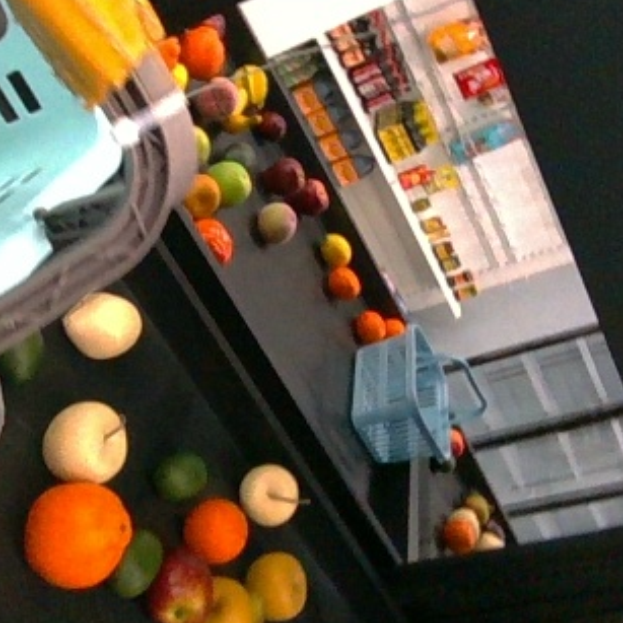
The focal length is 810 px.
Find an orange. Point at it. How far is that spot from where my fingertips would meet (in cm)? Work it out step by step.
Where the fingertips would meet: at (319, 399), depth ~ 10.2 cm
Orange: at (80, 524), depth ~ 74.5 cm
Forward = object depth - fingertip depth = 74.5 - 10.2 = 64.3 cm
Right of the fingertips ~ -16.5 cm
Down from the fingertips ~ 25.1 cm
Total distance = sqrt(forward**2 + right**2 + down**2) = sqrt(64.3**2 + (-16.5)**2 + 25.1**2) = 71.0 cm
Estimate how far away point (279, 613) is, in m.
1.053
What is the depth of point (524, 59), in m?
0.471
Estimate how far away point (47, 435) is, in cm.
83.2
